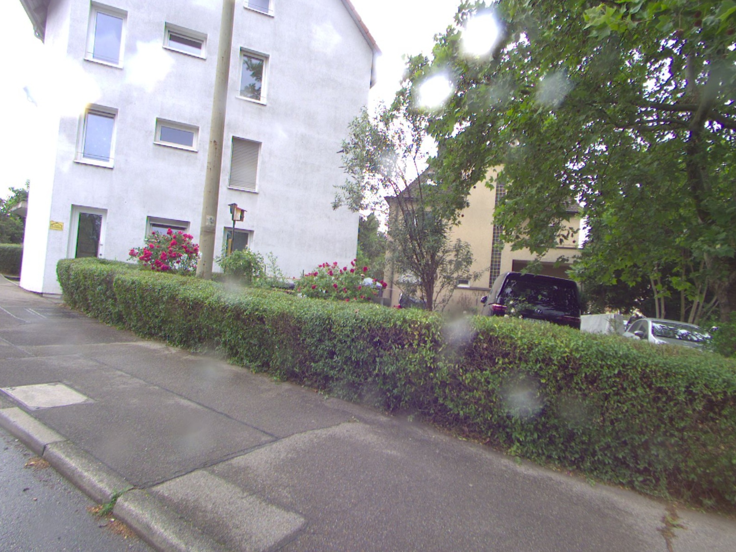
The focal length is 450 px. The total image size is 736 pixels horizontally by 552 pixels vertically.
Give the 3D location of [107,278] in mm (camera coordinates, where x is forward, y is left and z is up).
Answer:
(8634, 4921, -40)

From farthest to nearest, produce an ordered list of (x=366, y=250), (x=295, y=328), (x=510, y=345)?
(x=366, y=250), (x=295, y=328), (x=510, y=345)

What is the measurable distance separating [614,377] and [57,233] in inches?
536

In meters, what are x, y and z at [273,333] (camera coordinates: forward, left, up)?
(5.66, 1.18, -0.70)

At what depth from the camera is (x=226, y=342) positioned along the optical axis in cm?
636

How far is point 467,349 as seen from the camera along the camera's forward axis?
13.7ft

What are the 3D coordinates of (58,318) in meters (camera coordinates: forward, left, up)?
(8.96, 6.09, -0.81)

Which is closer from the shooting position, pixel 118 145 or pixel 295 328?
pixel 295 328

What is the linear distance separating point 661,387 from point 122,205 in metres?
13.5

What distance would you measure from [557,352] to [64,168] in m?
13.5

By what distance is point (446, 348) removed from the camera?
4.20 m

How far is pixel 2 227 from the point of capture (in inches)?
2590

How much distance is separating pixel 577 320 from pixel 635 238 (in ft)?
7.25

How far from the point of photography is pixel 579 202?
805cm

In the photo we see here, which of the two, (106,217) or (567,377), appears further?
(106,217)

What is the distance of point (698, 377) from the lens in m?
3.09

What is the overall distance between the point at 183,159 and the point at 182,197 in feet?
3.50

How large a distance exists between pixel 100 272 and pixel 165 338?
7.56 feet

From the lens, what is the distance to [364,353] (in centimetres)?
482

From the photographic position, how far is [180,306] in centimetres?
687

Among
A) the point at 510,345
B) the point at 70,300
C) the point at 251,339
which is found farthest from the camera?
the point at 70,300

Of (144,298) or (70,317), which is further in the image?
(70,317)

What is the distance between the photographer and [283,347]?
5566 millimetres
